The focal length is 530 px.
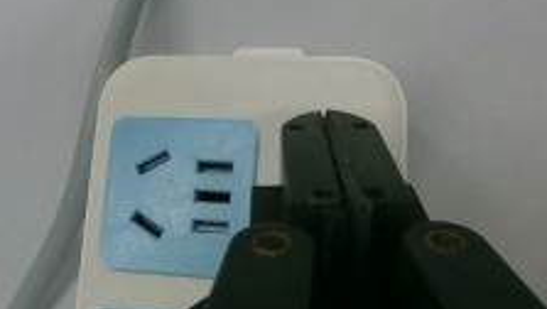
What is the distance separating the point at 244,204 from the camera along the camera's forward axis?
4.62 inches

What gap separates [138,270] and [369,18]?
0.298 feet

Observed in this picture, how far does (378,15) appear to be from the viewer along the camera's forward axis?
14.9cm

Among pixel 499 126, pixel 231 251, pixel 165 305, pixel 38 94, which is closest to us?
pixel 231 251

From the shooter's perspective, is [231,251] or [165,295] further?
[165,295]

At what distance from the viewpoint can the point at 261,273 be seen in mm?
68

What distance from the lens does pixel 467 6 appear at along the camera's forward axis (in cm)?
14.5

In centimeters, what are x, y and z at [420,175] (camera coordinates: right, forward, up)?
(3.9, 14.1, -0.5)

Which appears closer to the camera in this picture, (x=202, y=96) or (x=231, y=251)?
(x=231, y=251)

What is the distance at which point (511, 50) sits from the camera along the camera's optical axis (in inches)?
5.56

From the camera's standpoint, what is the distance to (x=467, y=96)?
0.465ft

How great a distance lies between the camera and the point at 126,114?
0.13 meters

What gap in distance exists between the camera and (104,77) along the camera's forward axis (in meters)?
0.16

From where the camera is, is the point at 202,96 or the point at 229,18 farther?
the point at 229,18

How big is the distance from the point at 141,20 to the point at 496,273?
5.11 inches

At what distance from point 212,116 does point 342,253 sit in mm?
54

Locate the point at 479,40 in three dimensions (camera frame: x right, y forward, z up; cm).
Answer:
(5.6, 14.3, 3.1)

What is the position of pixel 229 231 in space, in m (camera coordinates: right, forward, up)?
(-0.010, 0.118, -0.017)

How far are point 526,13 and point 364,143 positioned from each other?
0.08m

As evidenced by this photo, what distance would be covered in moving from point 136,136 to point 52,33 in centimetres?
6.6

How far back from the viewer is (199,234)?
11.9 cm

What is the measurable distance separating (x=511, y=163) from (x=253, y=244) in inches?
3.58

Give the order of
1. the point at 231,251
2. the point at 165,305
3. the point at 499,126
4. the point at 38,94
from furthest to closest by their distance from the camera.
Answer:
the point at 38,94 > the point at 499,126 > the point at 165,305 > the point at 231,251
